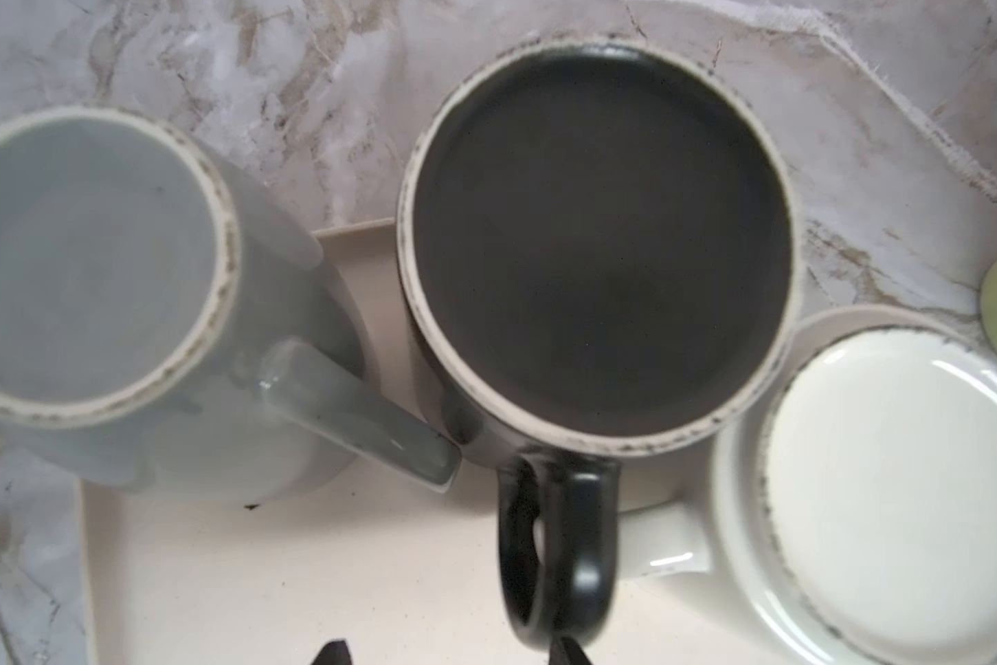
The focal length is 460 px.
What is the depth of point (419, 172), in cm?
8.6
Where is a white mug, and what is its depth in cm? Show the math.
Position in the image: (868, 540)
Edges: (790, 656), (947, 333)
Size in pixels = √((947 − 790)² + (656 − 333)²) = 359 px
Actual size ≈ 7.5 cm
Depth = focal length × actual size / size in pixels = 460 × 7.5 / 359 = 9.6 cm
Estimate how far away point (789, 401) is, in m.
0.098
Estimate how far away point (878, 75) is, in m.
0.209
